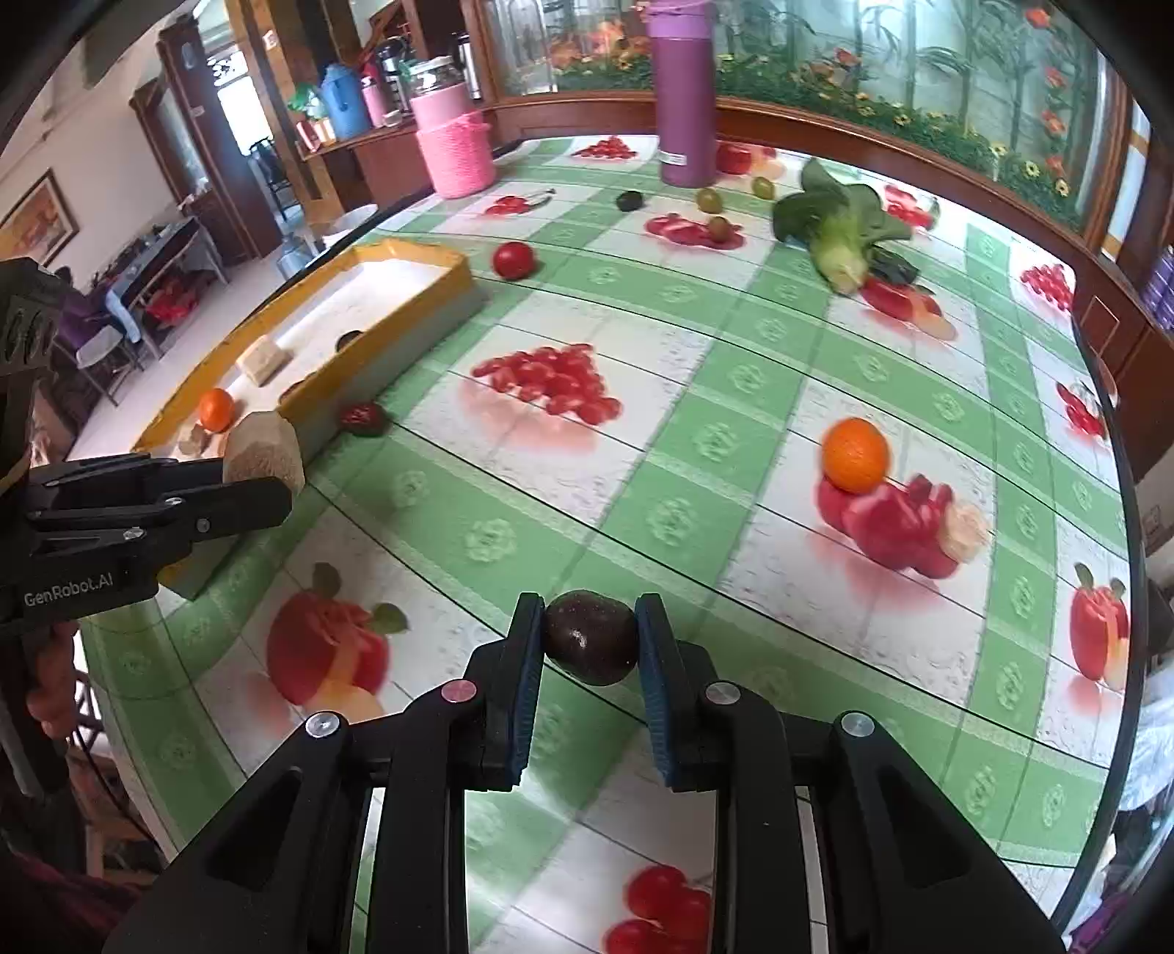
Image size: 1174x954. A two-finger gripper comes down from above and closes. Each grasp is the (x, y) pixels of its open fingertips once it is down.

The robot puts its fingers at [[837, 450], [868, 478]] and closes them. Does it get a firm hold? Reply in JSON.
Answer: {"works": false, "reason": "too_narrow"}

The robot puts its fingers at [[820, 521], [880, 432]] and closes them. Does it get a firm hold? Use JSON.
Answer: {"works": true}

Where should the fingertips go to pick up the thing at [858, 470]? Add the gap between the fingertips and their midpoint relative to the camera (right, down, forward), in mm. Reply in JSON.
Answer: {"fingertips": [[813, 429], [892, 501]], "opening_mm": 54, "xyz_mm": [129, -12, 188]}

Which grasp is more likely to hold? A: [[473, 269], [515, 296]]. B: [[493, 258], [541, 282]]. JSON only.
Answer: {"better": "B", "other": "slips"}

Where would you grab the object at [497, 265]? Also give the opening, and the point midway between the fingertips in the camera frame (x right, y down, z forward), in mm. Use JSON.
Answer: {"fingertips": [[483, 272], [551, 261]], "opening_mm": 53, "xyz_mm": [-51, -169, 311]}

